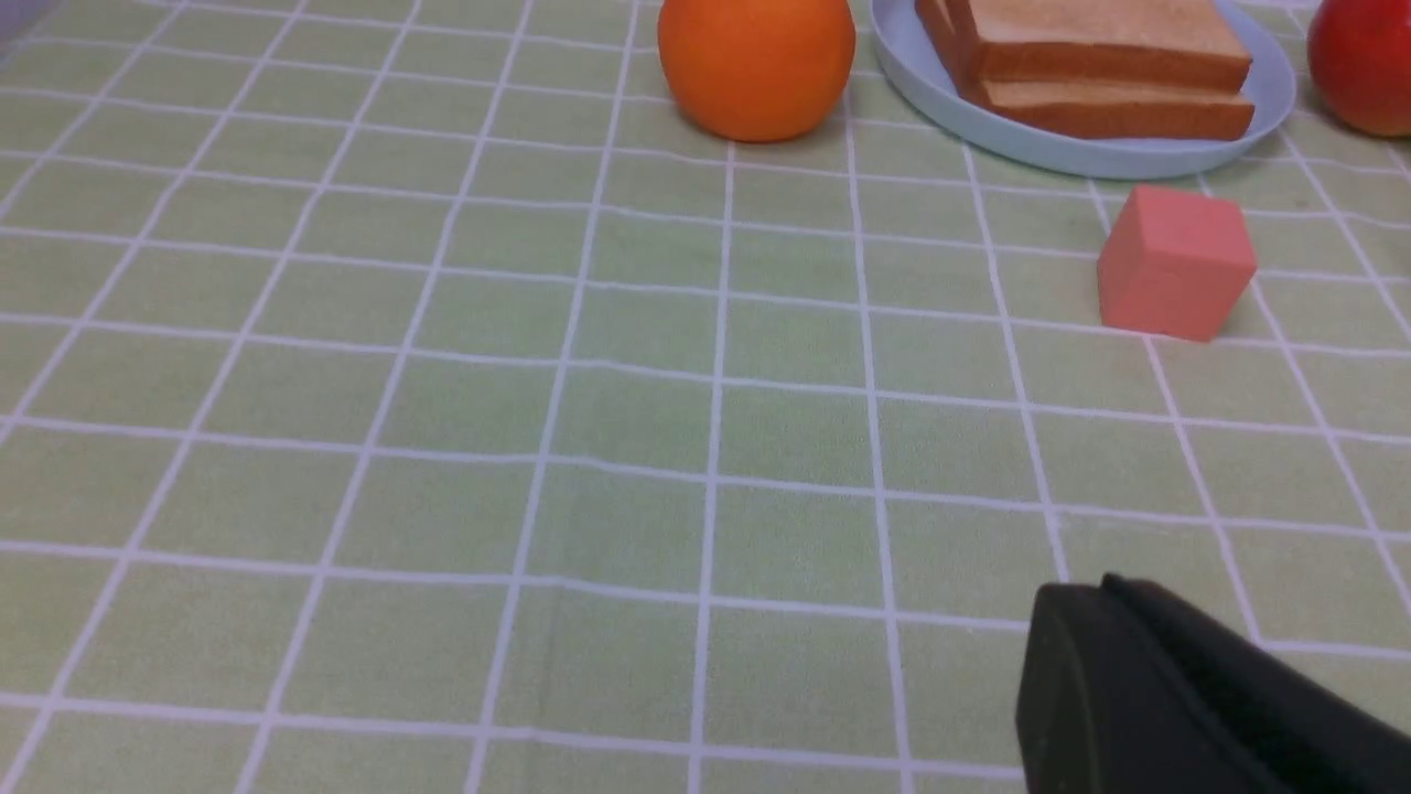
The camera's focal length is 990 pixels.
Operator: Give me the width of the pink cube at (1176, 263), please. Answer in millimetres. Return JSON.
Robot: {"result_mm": 48}
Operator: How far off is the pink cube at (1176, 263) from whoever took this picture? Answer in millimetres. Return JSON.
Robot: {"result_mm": 318}
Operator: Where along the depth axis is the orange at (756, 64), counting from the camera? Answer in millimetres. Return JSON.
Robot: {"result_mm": 363}
